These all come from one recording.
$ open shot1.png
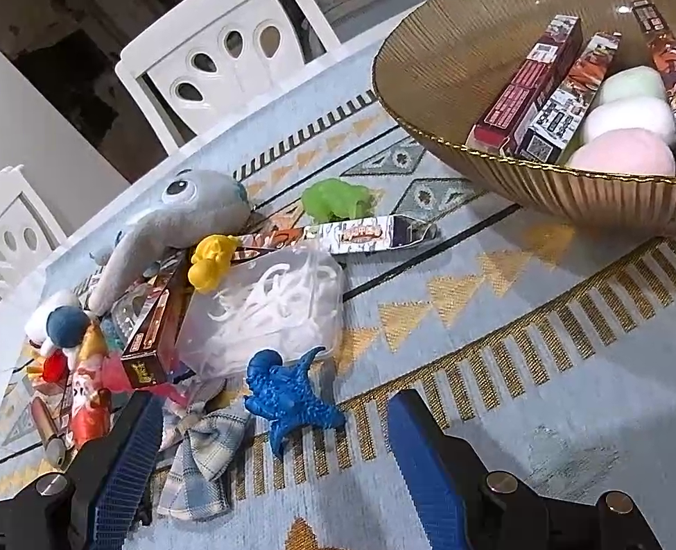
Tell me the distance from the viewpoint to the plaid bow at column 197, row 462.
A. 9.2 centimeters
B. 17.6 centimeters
B
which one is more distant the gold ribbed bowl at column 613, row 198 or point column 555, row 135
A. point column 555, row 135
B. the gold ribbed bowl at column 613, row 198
A
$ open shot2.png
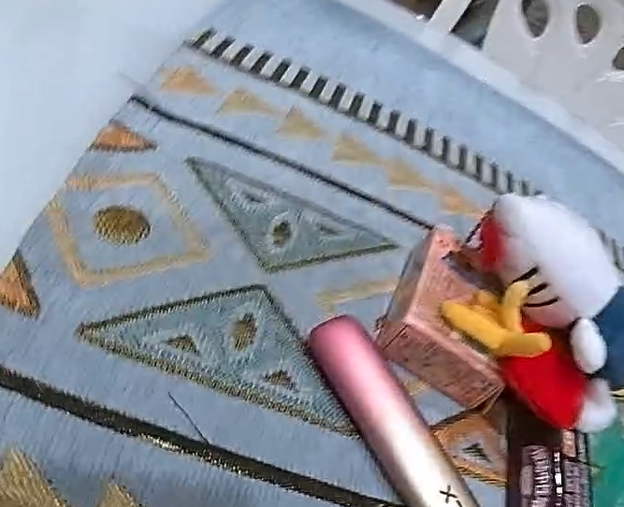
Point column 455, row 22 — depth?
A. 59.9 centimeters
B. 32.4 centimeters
A
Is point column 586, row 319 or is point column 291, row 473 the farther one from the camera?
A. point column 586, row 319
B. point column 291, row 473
A
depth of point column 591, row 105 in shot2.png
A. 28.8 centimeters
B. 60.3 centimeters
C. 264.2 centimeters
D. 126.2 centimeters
B
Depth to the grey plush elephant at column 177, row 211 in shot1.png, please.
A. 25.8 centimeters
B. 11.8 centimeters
A
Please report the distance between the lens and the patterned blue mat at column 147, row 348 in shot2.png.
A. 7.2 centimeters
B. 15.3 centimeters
B
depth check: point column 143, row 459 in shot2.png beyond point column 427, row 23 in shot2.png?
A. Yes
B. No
B
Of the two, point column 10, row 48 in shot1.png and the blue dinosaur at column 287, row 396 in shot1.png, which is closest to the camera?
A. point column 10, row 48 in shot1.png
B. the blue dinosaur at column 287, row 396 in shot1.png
B
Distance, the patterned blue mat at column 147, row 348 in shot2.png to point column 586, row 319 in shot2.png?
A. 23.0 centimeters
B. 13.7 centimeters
B
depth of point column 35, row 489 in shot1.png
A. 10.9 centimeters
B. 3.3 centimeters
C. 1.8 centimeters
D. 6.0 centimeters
D
